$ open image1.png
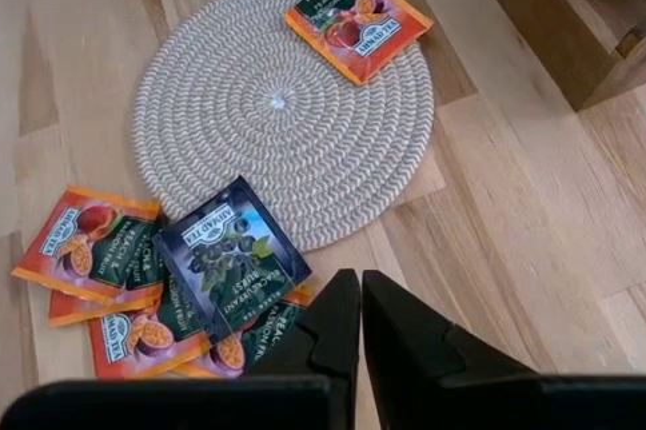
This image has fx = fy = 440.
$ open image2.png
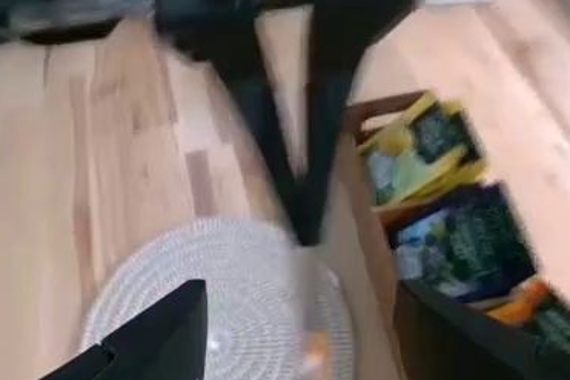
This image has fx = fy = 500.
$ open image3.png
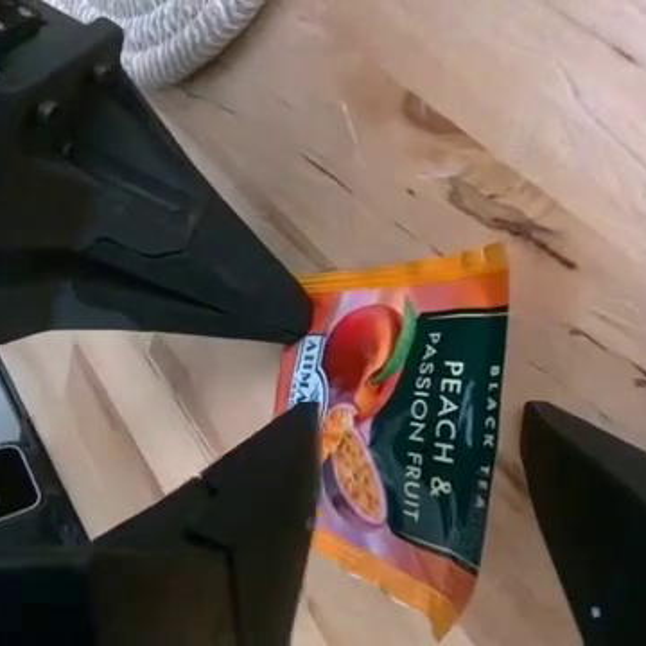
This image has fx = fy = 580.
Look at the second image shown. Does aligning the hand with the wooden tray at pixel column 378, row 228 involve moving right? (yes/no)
yes
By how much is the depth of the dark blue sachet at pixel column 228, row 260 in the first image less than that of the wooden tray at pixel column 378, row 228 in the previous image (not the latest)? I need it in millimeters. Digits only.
87
